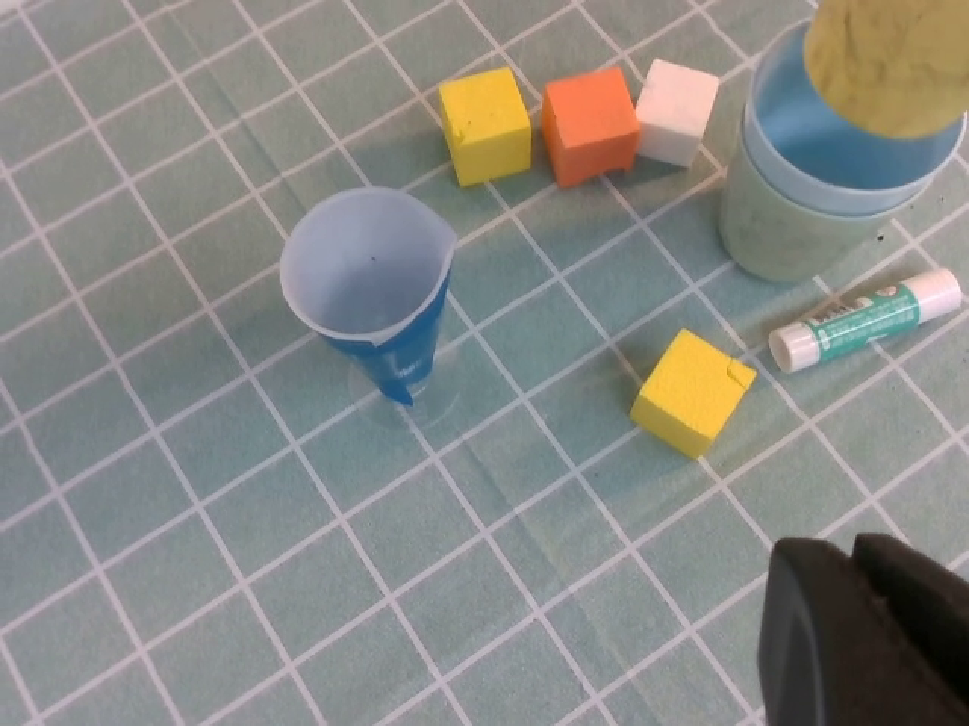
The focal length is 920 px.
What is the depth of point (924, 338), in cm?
41.7
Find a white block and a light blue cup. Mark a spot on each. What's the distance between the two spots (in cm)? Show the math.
White block: pixel (674, 106), depth ~ 42.4 cm
Light blue cup: pixel (365, 265), depth ~ 33.9 cm
Offset in the image plane ~ 15.4 cm
Depth offset = 42.4 - 33.9 = 8.5 cm
Total distance = sqrt(offset in the image plane**2 + depth offset**2) = sqrt(15.4**2 + 8.5**2) = 17.6 cm
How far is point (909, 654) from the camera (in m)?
0.087
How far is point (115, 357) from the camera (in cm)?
42.2
